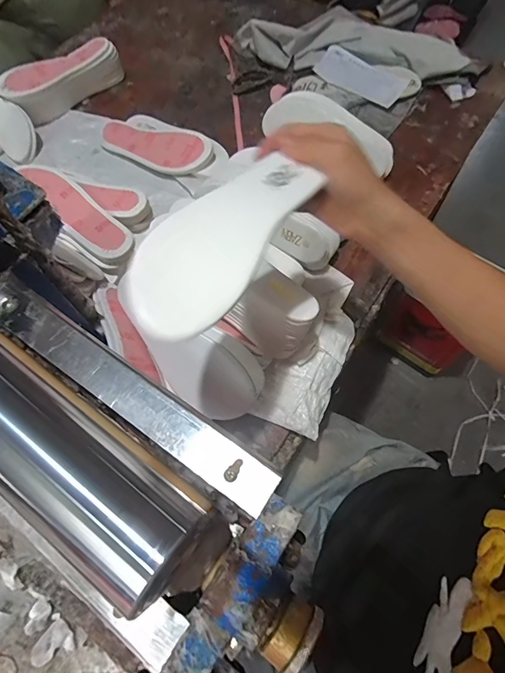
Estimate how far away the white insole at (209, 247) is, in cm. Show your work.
Opposite edges: (277, 153), (141, 335)
Actual size ≈ 18.1 cm
Size in the image = √((277 − 141)² + (335 − 153)²) = 227 px
Focal length ≈ 390 px
Distance from the camera = focal length × actual size ÷ size in the image = 390 × 18.1 ÷ 227 = 31.1 cm
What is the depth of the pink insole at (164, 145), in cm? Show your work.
Opposite edges: (102, 140), (212, 158)
Actual size ≈ 20.2 cm
Size in the image = √((212 − 102)² + (158 − 140)²) = 111 px
Distance from the camera = focal length × actual size ÷ size in the image = 390 × 20.2 ÷ 111 = 71.0 cm
